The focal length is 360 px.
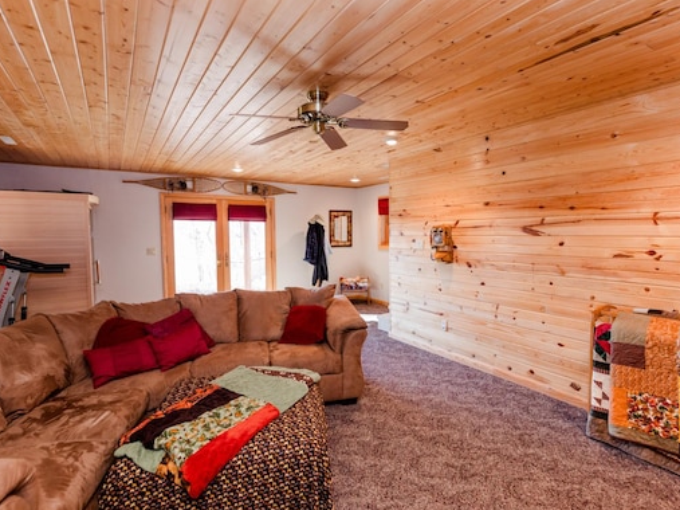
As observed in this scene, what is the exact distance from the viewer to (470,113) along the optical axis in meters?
2.91

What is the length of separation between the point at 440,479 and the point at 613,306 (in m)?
1.78

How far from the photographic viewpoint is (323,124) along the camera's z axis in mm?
2319

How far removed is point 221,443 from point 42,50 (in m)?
2.14

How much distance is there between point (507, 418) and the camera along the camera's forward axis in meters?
2.85

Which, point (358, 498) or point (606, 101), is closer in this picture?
point (358, 498)

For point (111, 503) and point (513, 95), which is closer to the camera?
point (111, 503)

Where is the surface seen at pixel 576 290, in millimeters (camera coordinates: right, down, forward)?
(1895, 282, 2968)

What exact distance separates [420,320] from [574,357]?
1.72 metres

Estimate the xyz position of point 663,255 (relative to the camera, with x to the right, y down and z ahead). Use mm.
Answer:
(2188, 1, 2502)

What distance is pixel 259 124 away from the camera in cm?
303

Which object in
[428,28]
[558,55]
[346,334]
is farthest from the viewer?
[346,334]

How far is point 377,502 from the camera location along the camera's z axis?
6.53ft

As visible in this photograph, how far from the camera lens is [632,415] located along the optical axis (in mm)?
2361

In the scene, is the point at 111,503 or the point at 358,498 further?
the point at 358,498

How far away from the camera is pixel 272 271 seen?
6.67m

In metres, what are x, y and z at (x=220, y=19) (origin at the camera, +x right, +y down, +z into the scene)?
(-0.52, -1.02, 1.54)

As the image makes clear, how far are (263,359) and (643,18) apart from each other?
3.06m

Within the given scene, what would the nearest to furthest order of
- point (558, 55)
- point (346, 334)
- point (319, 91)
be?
point (558, 55)
point (319, 91)
point (346, 334)

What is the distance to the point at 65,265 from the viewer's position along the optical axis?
154 inches

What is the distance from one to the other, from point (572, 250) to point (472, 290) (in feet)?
3.45

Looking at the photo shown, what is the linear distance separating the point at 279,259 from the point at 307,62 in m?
4.97

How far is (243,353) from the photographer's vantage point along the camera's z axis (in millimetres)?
3028
